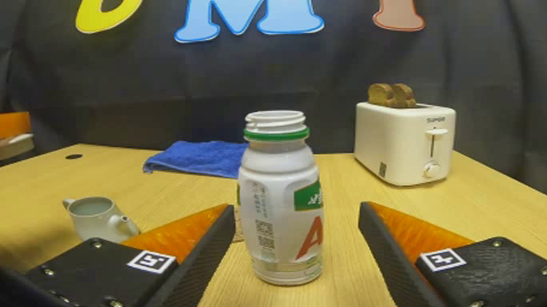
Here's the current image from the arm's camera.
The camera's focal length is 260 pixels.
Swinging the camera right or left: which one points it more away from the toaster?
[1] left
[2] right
1
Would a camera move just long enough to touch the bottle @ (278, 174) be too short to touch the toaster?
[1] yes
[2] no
1
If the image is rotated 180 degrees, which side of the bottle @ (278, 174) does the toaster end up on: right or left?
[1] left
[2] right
1
